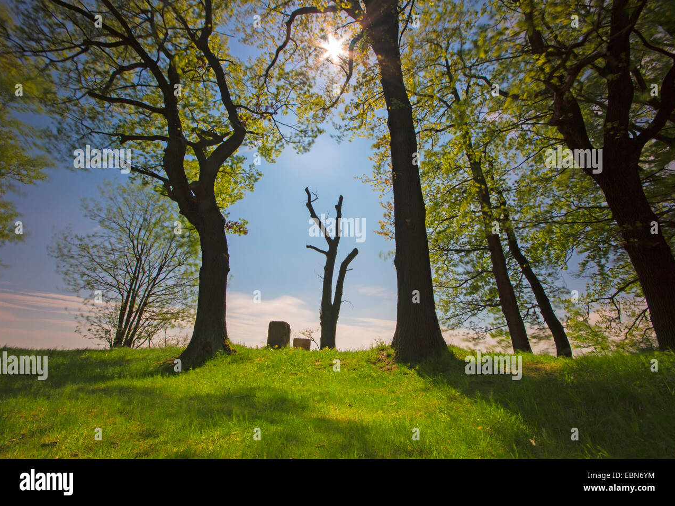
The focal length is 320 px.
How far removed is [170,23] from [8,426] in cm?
1303

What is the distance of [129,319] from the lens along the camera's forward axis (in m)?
19.2

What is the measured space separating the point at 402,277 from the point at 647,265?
18.0 feet

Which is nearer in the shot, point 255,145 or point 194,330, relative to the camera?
point 194,330

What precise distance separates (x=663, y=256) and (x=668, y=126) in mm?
5974

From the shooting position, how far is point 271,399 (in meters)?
6.27

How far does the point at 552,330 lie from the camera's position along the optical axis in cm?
1326

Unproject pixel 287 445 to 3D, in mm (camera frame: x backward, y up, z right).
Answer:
(-3999, -2414, -625)

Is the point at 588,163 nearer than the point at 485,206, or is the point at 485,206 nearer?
the point at 588,163

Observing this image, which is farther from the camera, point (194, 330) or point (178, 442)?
point (194, 330)

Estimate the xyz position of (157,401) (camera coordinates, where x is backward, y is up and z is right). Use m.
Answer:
(-5.93, -2.77, -3.34)

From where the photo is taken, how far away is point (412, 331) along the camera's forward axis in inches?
335

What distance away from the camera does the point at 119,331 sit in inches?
739

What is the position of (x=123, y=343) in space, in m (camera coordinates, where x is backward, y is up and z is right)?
(-18.76, -5.30, -12.57)

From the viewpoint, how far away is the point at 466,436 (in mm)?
4334

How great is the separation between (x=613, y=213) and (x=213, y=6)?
14.8 m

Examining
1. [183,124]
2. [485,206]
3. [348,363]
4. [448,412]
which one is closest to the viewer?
[448,412]

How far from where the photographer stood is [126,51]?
37.8 ft

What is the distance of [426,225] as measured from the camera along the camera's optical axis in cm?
1571

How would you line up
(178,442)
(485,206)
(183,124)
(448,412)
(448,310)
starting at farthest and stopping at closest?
(448,310), (183,124), (485,206), (448,412), (178,442)

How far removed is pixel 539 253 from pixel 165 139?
51.9ft

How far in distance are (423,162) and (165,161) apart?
31.6 ft
